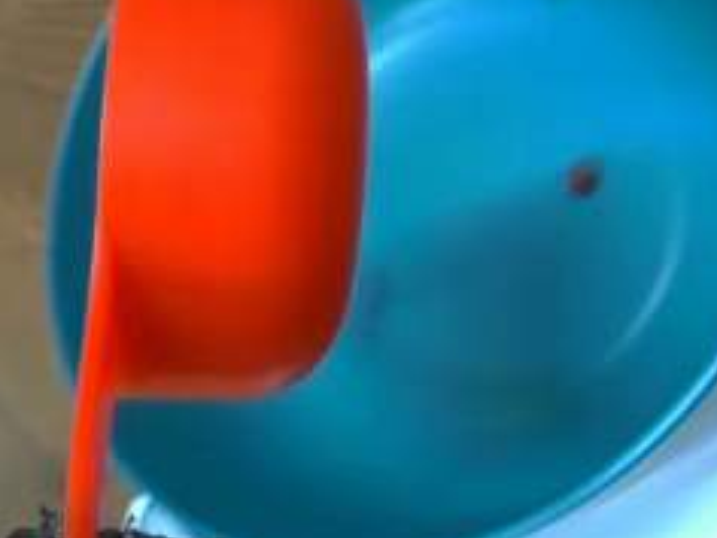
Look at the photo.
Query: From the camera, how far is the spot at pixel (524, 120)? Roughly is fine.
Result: 25 cm
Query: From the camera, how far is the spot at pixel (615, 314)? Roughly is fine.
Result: 23 cm
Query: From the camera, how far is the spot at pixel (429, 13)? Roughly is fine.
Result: 27 cm
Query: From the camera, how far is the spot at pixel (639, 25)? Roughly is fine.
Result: 24 cm
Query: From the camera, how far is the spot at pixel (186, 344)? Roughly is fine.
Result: 11 cm
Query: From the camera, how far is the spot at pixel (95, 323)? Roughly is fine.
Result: 10 cm
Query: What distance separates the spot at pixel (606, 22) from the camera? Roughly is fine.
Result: 24 cm
